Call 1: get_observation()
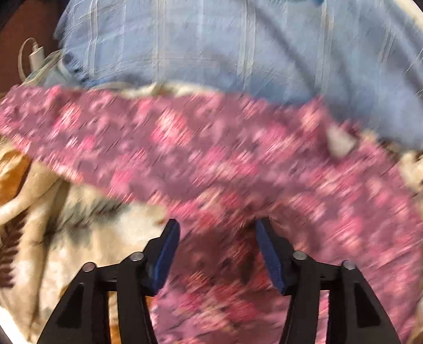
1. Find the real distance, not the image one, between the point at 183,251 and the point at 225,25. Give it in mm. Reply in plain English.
Close to 302 mm.
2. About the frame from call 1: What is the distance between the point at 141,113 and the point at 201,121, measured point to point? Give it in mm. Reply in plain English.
Looks like 94 mm.
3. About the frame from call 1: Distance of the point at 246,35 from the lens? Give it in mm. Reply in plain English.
About 200 mm from the camera.
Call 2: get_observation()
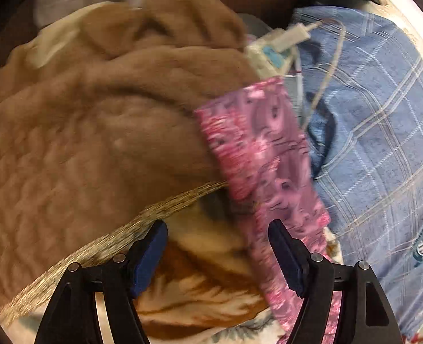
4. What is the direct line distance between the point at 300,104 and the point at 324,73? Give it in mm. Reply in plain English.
Roughly 63 mm in a straight line.
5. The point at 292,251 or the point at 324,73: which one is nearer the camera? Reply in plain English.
It looks like the point at 292,251 is nearer.
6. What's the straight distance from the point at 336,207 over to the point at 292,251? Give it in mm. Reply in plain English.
The distance is about 224 mm.
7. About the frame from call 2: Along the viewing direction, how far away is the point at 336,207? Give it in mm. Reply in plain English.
It's 232 mm away.
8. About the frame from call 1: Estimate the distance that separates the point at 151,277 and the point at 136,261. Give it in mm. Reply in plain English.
Estimated: 11 mm.
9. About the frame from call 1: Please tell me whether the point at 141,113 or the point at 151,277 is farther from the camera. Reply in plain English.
I think the point at 141,113.
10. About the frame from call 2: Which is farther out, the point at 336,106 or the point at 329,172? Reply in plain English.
It would be the point at 329,172.
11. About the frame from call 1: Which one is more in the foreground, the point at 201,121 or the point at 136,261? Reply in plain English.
The point at 136,261 is nearer.
